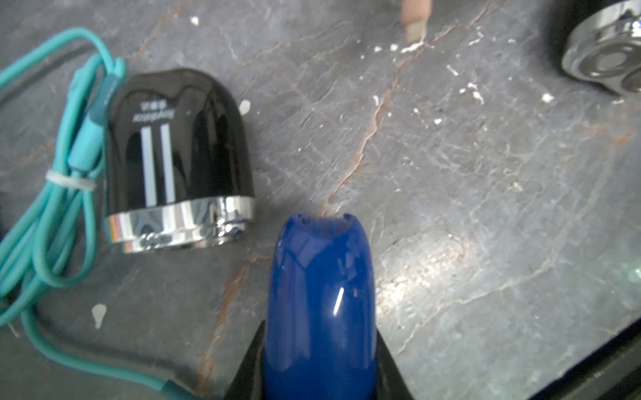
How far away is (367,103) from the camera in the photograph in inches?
4.73

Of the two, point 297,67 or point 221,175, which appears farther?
point 297,67

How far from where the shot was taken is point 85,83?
9.6 centimetres

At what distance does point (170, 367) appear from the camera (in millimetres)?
106

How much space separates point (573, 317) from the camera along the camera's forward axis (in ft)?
0.372

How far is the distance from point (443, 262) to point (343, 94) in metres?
0.097

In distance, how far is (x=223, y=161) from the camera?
88 millimetres

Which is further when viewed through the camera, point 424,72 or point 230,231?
point 424,72

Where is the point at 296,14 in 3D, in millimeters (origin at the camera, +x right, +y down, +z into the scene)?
(-12, -98, 124)

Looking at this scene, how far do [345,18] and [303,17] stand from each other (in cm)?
2.3

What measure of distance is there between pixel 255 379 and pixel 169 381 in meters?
0.067

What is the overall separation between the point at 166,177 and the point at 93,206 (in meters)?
0.057

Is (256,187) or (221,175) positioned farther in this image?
(256,187)

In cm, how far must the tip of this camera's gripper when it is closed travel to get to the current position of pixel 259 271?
3.8

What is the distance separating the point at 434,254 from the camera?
0.114 m

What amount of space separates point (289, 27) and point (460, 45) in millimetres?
95

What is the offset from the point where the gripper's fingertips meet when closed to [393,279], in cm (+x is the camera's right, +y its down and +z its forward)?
(3.8, -1.4, 1.7)

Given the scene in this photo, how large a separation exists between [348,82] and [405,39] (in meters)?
0.040

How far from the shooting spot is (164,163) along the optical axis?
81mm

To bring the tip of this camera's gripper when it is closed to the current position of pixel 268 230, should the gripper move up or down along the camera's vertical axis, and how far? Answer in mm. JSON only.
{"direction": "up", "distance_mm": 37}

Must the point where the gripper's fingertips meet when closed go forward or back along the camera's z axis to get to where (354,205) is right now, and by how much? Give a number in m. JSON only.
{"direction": "forward", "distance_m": 0.020}

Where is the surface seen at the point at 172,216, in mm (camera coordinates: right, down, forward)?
(-52, 5, 79)

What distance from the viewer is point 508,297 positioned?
113 millimetres

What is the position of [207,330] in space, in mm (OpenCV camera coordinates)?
(-53, 58, 108)

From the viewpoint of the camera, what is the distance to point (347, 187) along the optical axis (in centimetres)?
11.6
